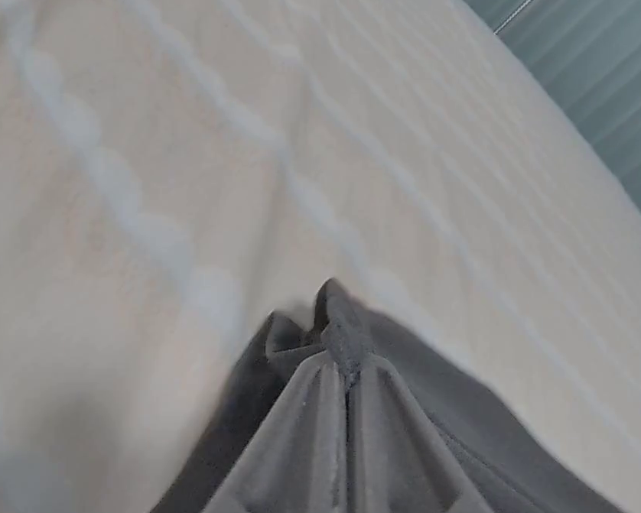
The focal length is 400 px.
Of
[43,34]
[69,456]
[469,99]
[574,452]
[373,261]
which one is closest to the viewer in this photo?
[69,456]

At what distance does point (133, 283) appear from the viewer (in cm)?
12.3

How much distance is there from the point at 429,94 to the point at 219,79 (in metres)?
0.246

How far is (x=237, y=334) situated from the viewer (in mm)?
139

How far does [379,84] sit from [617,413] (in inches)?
13.63

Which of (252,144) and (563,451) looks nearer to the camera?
(252,144)

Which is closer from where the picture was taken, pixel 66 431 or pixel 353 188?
pixel 66 431

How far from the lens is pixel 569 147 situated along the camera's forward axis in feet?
2.415

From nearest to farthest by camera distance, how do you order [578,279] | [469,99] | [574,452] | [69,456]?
[69,456] → [574,452] → [578,279] → [469,99]

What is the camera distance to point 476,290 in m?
0.241

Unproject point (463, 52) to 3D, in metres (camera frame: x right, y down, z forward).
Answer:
(0.236, -0.327, 0.566)

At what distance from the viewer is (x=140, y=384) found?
0.367ft

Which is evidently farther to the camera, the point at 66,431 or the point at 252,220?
the point at 252,220

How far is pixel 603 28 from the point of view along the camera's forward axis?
3.439 ft

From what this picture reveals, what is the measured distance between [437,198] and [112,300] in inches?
8.40

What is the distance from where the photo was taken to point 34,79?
4.81 inches

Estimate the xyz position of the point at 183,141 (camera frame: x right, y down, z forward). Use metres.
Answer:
(-0.058, -0.047, 0.159)

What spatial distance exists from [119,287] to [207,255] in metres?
0.034

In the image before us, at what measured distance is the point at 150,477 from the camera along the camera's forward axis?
0.102 metres

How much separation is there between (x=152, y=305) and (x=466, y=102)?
1.373 feet

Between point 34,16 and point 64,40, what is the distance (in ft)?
0.059

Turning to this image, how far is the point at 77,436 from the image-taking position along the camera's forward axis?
0.096 metres

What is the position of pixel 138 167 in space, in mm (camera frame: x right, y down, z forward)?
(-69, -31, 141)
